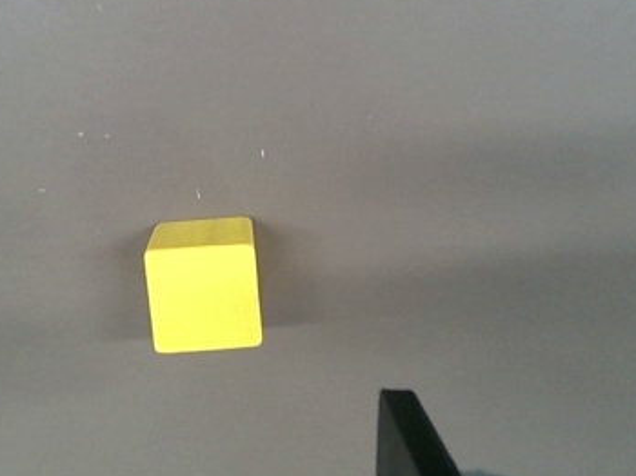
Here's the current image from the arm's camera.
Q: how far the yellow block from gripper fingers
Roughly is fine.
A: About 15 centimetres.
